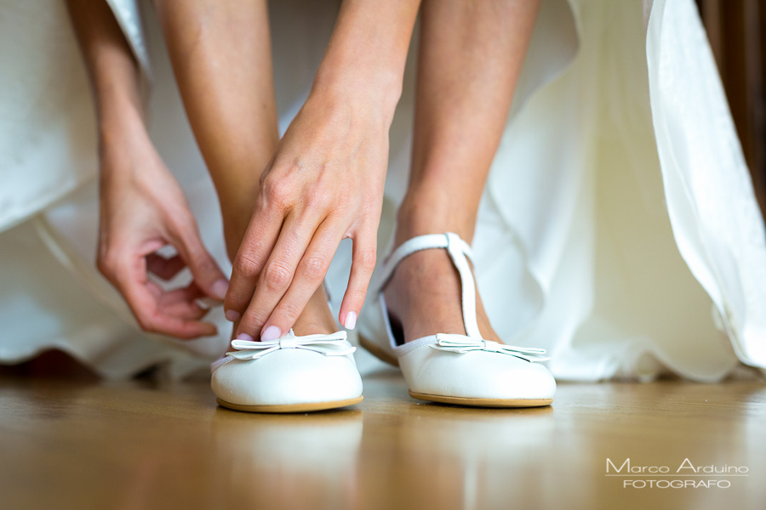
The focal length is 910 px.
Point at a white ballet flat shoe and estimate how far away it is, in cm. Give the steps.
Position in the image: (456, 353)
Opposite edges: (376, 278), (540, 405)
Size in pixels = sqrt((540 - 376)^2 + (405 - 278)^2) = 207 px
True size: about 11.8 cm
Distance = focal length * true size / size in pixels = 910 * 11.8 / 207 = 51.9 cm
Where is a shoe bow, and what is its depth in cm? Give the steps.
Position in the image: (293, 342)
Opposite edges: (226, 354), (354, 347)
Size in pixels = sqrt((354 - 226)^2 + (354 - 347)^2) = 128 px
True size: about 7.0 cm
Distance = focal length * true size / size in pixels = 910 * 7.0 / 128 = 49.8 cm
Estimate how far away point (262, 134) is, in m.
0.552
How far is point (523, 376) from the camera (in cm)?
50.2
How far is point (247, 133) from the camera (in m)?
0.548
